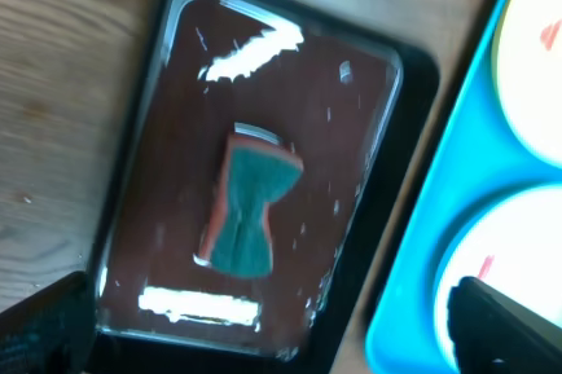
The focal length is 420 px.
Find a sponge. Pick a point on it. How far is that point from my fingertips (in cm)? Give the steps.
Where the fingertips would meet: at (269, 294), depth ≈ 9.5 cm
Sponge: at (262, 170), depth ≈ 28.3 cm
Ahead = object depth - fingertip depth = 28.3 - 9.5 = 18.8 cm
Right of the fingertips ≈ -0.7 cm
Down from the fingertips ≈ -1.7 cm
Total distance = √(ahead² + right² + down²) = √(18.8² + (-0.7)² + (-1.7)²) = 18.9 cm
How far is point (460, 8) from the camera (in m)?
0.314
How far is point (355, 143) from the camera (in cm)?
31.8
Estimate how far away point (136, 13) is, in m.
0.270
